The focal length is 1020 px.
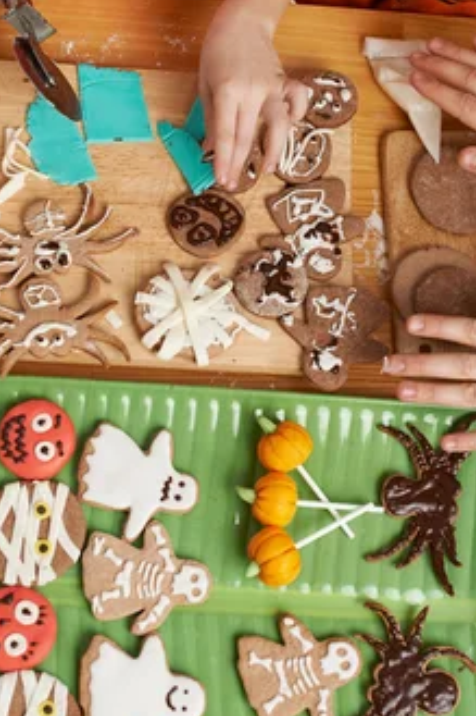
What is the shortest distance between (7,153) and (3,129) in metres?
0.03

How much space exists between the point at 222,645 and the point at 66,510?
0.17 metres

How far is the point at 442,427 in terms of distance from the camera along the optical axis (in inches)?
35.2

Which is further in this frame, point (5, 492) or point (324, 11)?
point (324, 11)

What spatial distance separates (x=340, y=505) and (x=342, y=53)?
0.43m

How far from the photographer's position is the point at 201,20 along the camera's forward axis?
0.97m

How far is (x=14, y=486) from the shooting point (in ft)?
2.74

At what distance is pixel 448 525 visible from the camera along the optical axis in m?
0.87

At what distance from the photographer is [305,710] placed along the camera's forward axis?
824 mm

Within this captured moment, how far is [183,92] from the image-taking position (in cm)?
93

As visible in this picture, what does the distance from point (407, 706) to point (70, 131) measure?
56cm

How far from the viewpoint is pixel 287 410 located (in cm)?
88

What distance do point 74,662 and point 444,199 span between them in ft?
1.68

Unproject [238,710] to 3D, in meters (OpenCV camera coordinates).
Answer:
(0.00, 0.28, 0.82)

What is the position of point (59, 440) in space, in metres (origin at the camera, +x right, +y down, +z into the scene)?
(-0.15, 0.07, 0.84)

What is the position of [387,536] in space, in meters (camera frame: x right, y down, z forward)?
(0.13, 0.15, 0.87)

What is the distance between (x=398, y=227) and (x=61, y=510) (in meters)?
0.39

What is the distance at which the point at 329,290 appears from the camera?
899mm

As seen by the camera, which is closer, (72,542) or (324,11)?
(72,542)

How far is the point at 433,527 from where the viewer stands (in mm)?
865
